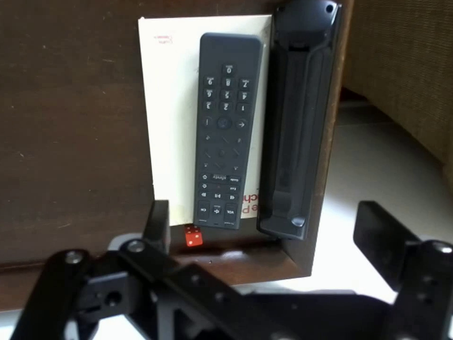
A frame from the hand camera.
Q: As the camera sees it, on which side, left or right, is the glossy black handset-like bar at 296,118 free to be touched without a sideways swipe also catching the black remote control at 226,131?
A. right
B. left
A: A
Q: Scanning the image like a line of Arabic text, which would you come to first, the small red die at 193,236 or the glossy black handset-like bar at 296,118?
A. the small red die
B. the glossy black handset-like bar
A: B
